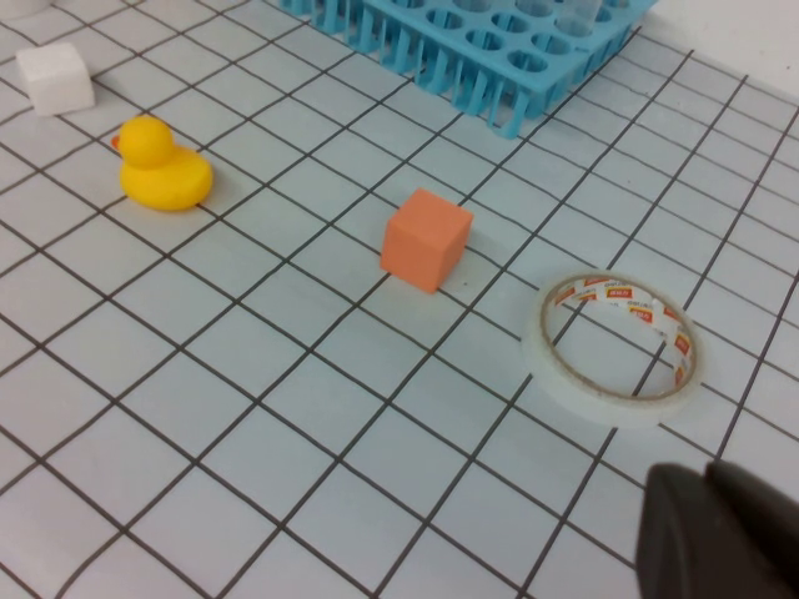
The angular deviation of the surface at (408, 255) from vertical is 1 deg.
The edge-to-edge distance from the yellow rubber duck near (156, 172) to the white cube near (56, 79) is 3.1 inches.
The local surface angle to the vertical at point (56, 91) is 13 deg.
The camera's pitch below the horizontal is 49 deg.
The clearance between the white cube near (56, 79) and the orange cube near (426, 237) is 8.4 inches.
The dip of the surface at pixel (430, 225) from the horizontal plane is 3 deg.
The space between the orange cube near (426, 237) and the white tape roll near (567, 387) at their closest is 1.8 inches.
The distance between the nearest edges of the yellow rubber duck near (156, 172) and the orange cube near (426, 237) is 4.1 inches.
